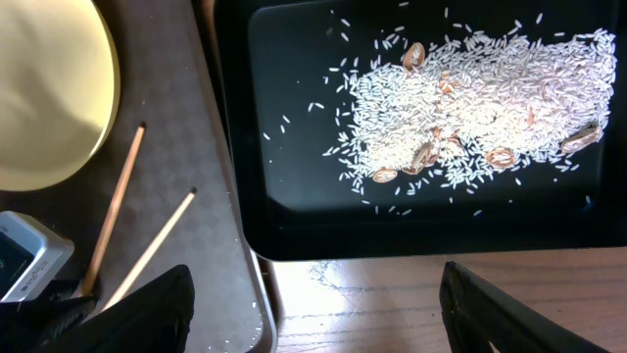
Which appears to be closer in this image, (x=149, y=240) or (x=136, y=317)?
(x=136, y=317)

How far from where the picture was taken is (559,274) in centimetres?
25.0

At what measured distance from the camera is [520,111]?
22.3 cm

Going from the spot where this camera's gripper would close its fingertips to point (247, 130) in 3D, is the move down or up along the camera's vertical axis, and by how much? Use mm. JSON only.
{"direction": "up", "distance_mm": 67}

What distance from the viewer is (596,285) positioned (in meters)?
0.250

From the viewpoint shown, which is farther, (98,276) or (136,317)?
(98,276)

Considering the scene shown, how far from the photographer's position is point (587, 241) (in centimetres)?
20.6

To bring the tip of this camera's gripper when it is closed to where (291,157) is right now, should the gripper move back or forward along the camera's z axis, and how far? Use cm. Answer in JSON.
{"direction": "forward", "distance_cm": 15.1}

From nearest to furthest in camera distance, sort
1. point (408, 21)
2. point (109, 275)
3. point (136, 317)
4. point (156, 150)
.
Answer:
point (136, 317) < point (408, 21) < point (156, 150) < point (109, 275)

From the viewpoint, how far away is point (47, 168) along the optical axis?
0.263 m

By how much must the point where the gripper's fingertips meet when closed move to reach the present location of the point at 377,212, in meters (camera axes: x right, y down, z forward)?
(0.053, -0.006, 0.155)

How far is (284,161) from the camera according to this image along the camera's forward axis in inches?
9.70

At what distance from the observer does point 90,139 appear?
0.253 metres

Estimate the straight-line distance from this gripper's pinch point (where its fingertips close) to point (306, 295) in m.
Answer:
0.191

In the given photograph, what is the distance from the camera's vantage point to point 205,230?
265 mm

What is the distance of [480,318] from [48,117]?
31.9cm

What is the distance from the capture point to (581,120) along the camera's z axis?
0.728 feet

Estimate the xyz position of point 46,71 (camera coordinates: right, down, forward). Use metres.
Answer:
(-0.206, -0.081, 0.245)

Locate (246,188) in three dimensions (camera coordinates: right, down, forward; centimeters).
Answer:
(-4.7, 1.0, 23.4)

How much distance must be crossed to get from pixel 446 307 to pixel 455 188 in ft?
0.564

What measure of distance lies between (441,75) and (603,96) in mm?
112

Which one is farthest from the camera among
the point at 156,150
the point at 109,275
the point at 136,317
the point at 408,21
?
the point at 109,275

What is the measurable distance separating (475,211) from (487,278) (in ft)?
0.198

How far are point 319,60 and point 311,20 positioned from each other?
28mm

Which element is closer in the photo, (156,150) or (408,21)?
(408,21)

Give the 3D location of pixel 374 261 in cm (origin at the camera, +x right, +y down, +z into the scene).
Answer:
(5.3, 7.1, 26.2)

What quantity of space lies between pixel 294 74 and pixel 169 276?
179 mm
